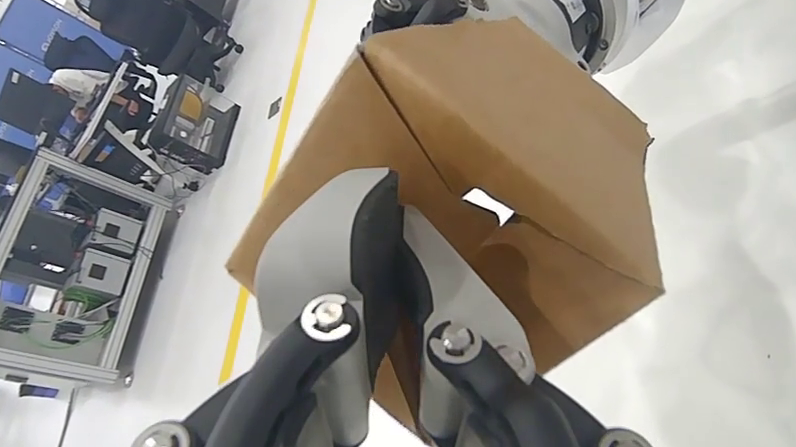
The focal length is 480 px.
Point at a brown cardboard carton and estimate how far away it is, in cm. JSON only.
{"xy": [459, 108], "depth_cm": 12.0}
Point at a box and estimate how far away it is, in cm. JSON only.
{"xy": [116, 232], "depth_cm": 294.3}
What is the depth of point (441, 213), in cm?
13.6
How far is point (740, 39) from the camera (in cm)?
37.9
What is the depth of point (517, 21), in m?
0.175
